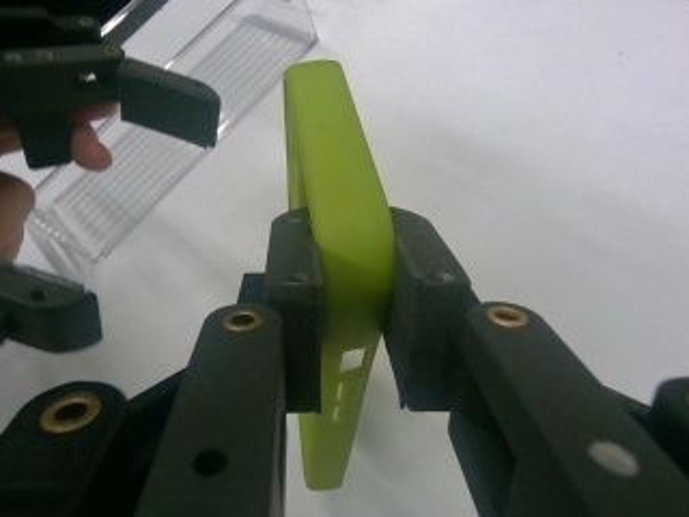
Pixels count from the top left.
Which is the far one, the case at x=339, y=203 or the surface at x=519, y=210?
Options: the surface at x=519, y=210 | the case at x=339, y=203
the surface at x=519, y=210
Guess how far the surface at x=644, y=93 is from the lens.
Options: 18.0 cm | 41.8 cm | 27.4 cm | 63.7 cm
27.4 cm
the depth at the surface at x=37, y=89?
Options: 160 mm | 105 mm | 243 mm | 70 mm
160 mm
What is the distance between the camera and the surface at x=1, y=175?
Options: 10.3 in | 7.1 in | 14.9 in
7.1 in
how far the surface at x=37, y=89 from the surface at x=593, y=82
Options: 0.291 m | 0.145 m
0.291 m
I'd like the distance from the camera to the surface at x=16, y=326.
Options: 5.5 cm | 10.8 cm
10.8 cm
